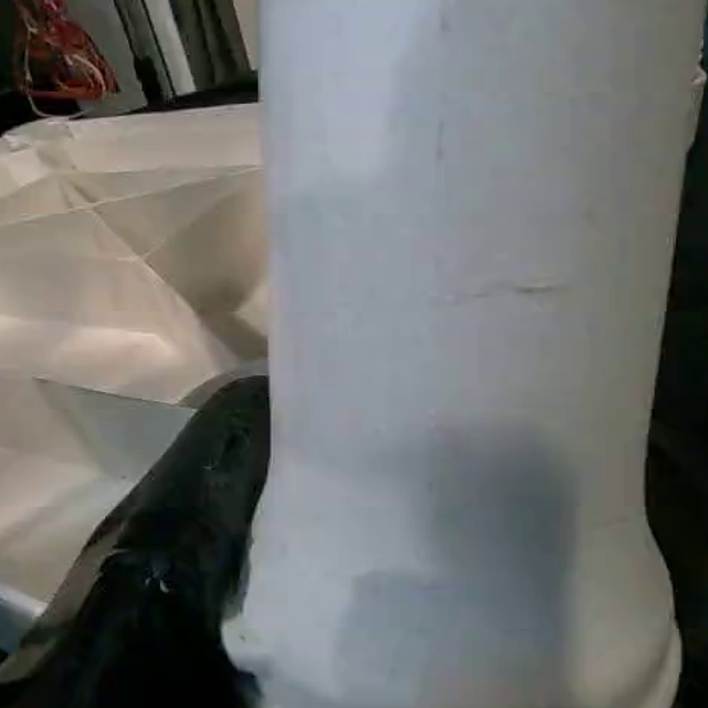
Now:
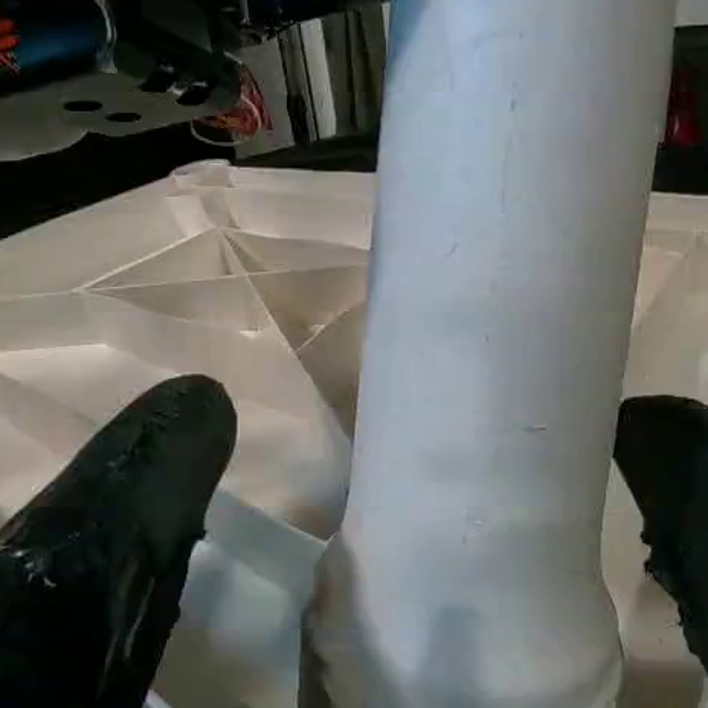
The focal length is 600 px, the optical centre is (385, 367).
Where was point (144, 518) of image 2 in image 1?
on the gripper
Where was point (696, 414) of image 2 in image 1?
on the gripper
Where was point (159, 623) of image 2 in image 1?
on the gripper
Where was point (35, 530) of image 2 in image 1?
on the gripper
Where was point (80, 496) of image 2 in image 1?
on the gripper
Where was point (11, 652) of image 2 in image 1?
on the gripper
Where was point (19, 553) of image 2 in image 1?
on the gripper
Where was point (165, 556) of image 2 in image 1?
on the gripper
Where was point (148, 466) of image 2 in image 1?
on the gripper
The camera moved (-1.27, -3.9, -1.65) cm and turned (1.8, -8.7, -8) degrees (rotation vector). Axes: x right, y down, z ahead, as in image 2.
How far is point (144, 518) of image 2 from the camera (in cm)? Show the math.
Match in image 1: it moves with the camera, so can't triangulate
Estimated depth ≈ 6.8 cm
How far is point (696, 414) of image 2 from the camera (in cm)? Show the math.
Match in image 1: it moves with the camera, so can't triangulate
Estimated depth ≈ 8.6 cm
